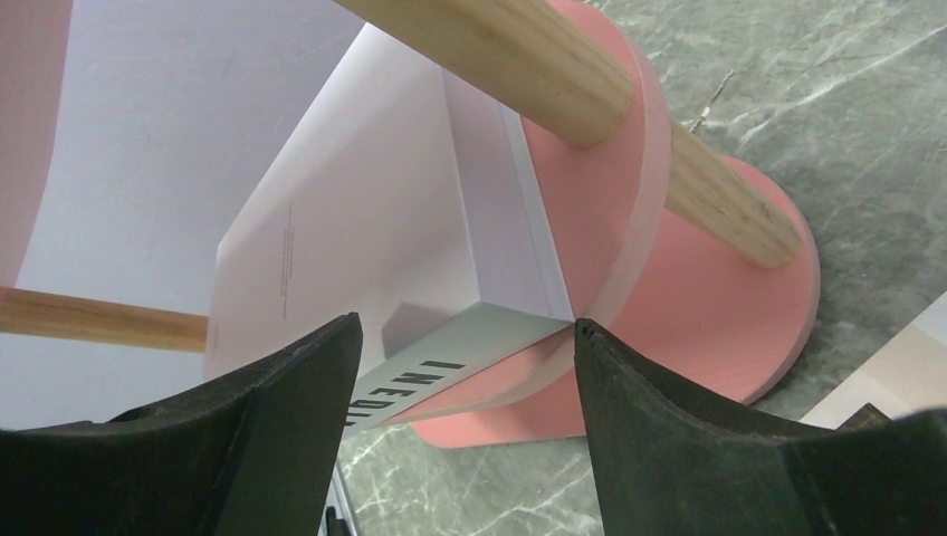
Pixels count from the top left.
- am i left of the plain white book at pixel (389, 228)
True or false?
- false
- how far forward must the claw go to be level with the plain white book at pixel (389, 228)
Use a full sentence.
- The axial distance from the jaws to the plain white book at pixel (389, 228) is 0.039 m.
